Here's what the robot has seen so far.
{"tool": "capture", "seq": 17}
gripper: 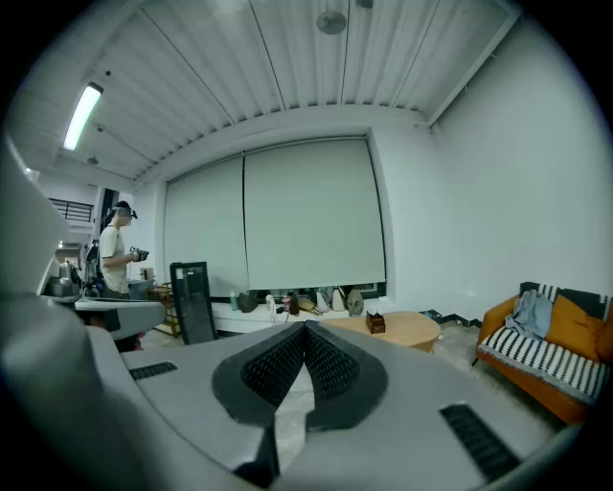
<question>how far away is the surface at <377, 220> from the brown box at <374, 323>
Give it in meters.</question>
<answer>Roughly 1.2 m</answer>
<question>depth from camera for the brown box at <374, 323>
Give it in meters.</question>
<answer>Roughly 0.9 m</answer>
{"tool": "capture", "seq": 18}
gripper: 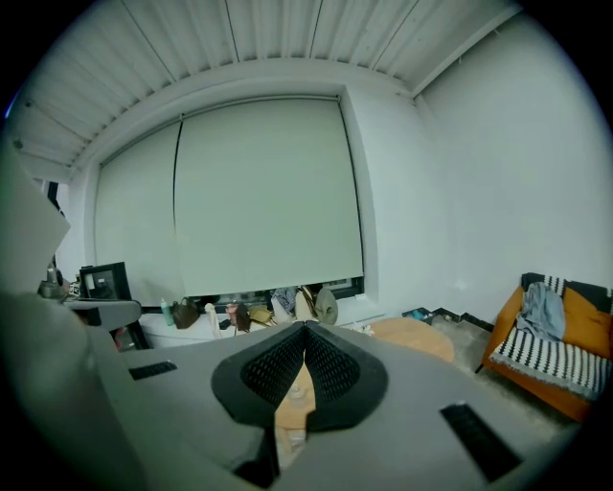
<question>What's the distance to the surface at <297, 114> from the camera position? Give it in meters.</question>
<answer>Roughly 1.2 m</answer>
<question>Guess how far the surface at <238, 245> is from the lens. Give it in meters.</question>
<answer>Roughly 1.2 m</answer>
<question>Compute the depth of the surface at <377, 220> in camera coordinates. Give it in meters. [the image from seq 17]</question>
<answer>Roughly 1.7 m</answer>
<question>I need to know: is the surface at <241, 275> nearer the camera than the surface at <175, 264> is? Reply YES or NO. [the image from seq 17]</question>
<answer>NO</answer>
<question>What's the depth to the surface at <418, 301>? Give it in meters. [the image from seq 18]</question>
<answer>Roughly 1.2 m</answer>
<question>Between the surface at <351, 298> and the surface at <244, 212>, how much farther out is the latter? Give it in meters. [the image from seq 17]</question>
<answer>Roughly 0.4 m</answer>
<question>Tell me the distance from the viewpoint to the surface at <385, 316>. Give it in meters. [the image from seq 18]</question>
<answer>Roughly 1.2 m</answer>
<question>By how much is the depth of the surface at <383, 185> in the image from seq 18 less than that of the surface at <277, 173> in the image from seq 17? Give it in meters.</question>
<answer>0.7 m</answer>
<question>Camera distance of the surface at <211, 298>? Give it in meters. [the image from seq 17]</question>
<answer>Roughly 2.0 m</answer>
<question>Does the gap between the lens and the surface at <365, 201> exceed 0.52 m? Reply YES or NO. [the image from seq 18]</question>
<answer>YES</answer>
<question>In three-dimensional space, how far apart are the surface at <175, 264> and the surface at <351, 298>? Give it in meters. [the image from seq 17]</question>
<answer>Roughly 1.8 m</answer>
